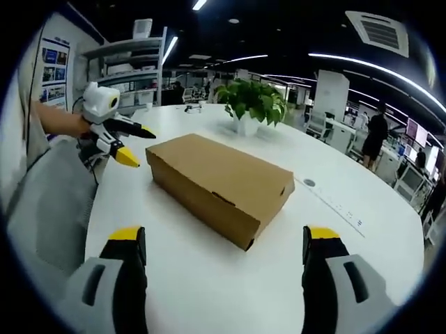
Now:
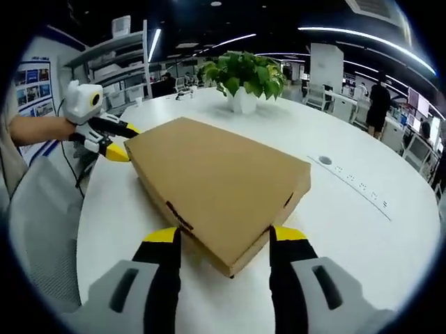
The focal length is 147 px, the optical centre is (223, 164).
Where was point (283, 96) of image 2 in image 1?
[285, 120]
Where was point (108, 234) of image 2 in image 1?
[123, 218]
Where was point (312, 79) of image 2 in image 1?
[316, 106]
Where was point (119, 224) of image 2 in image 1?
[134, 211]
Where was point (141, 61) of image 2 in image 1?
[155, 66]
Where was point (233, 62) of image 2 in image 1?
[243, 88]
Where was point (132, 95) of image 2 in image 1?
[142, 98]
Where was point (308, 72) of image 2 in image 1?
[313, 98]
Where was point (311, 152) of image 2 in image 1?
[298, 174]
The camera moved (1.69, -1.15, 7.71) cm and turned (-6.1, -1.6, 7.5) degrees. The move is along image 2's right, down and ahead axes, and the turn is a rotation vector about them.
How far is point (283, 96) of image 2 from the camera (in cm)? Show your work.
In image 1: (285, 120)
Lens distortion: too large to triangulate
Depth by eye ≈ 445.2 cm
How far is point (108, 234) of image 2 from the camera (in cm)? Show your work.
In image 1: (123, 218)
Lens distortion: too large to triangulate
Depth by eye ≈ 17.4 cm
